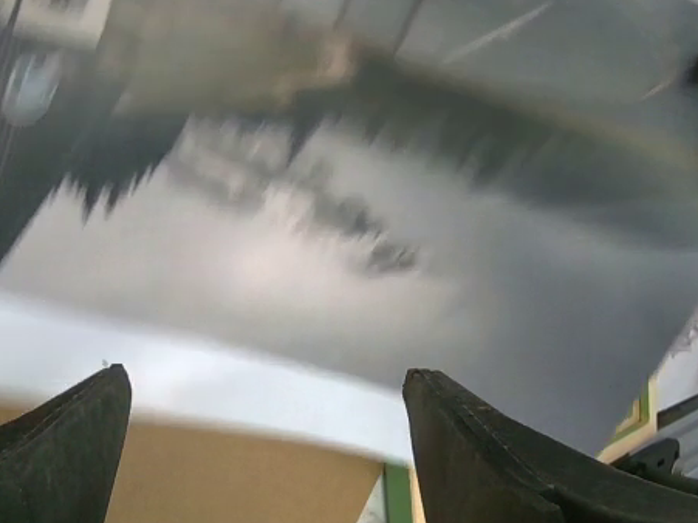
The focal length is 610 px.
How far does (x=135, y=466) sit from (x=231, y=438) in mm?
50

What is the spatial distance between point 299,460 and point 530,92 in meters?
0.213

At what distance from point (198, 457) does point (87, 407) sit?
0.600 ft

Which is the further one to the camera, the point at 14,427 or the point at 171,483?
the point at 171,483

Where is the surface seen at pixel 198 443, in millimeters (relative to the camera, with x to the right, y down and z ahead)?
(-73, 88, 283)

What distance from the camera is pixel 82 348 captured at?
243 mm

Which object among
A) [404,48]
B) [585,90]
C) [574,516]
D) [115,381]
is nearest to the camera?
[574,516]

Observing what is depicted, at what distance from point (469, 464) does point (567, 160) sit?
20.6 centimetres

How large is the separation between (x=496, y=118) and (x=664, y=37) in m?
0.079

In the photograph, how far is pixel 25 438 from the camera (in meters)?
0.091

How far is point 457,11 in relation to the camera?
0.244 m

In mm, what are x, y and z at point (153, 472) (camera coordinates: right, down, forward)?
(-90, 98, 267)

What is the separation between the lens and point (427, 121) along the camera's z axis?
25.5cm

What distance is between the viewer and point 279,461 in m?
0.314

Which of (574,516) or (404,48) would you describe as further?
(404,48)

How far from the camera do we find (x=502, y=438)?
0.098 meters

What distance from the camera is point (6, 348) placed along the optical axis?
0.749ft

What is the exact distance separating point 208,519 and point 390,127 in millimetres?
202

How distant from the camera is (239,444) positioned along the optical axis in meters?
0.298

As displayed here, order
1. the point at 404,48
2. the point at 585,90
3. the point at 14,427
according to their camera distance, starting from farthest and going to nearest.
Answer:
1. the point at 585,90
2. the point at 404,48
3. the point at 14,427

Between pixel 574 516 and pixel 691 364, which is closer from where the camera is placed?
pixel 574 516

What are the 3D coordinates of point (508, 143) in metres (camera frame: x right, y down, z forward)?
(0.067, -0.050, 0.267)

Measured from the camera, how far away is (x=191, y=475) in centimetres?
28.0
